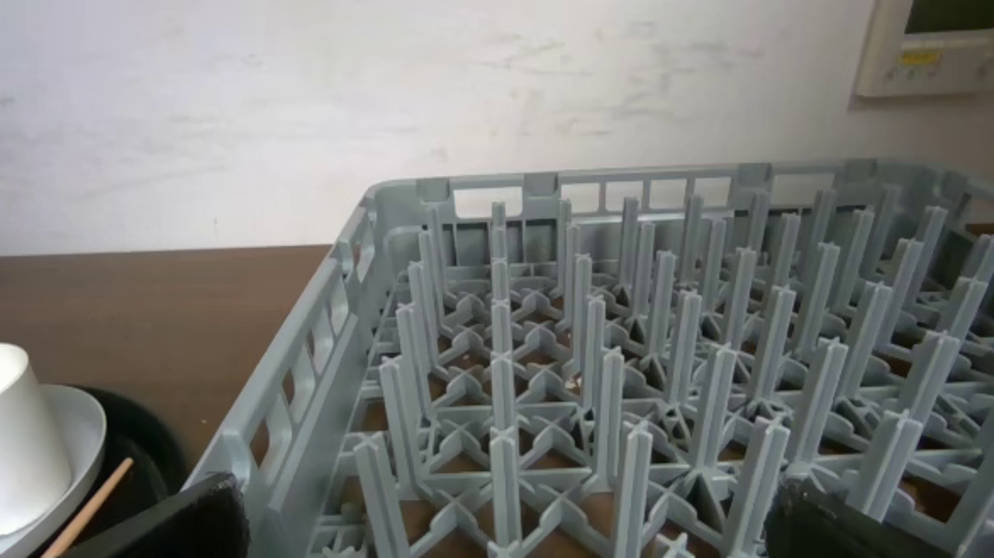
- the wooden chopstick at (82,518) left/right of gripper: left
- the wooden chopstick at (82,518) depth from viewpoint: 26.7 cm
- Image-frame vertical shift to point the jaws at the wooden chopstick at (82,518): down
